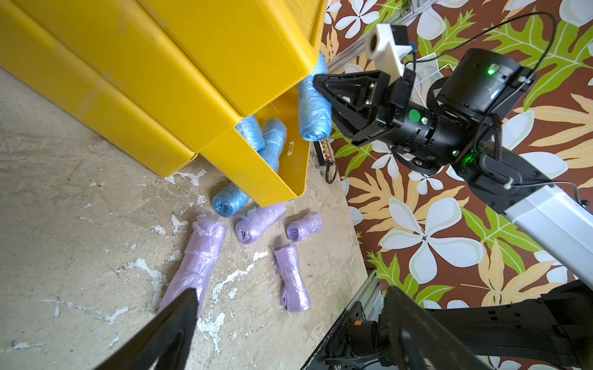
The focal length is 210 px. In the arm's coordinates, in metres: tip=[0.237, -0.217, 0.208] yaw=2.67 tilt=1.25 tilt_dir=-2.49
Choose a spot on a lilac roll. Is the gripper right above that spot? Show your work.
Lilac roll: at (295, 296)
Going straight down, the gripper lands at: (130, 311)
Offset right in the image: about 0.221 m
Offset up in the image: about 0.025 m
Image right, in the arm's axes = (cos(yaw), sin(yaw)) = (cos(2.67), sin(2.67)) = (-0.891, 0.454)
Image up, in the arm's axes = (-sin(yaw), cos(yaw)) = (-0.454, -0.891)
Move = offset right * image right + offset up * image up = 0.221 * (-0.891, 0.454) + 0.025 * (-0.454, -0.891) = (-0.208, 0.078) m
Goal = tip + move = (0.237, -0.217) + (-0.208, 0.078) = (0.029, -0.139) m
Length of the move = sqrt((-0.208)^2 + 0.078^2) = 0.222 m
Lined up (within 0.02 m)? 0.222 >= 0.02, so no
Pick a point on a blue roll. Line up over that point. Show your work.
Blue roll: at (313, 105)
Going straight down, the gripper lands at: (130, 311)
Offset right in the image: about 0.059 m
Offset up in the image: about 0.195 m
Image right, in the arm's axes = (cos(yaw), sin(yaw)) = (cos(2.67), sin(2.67)) = (-0.891, 0.454)
Image up, in the arm's axes = (-sin(yaw), cos(yaw)) = (-0.454, -0.891)
Move = offset right * image right + offset up * image up = 0.059 * (-0.891, 0.454) + 0.195 * (-0.454, -0.891) = (-0.141, -0.147) m
Goal = tip + move = (0.237, -0.217) + (-0.141, -0.147) = (0.096, -0.364) m
Length of the move = sqrt((-0.141)^2 + (-0.147)^2) = 0.204 m
Lined up to begin with (within 0.02 m)? 0.204 >= 0.02, so no
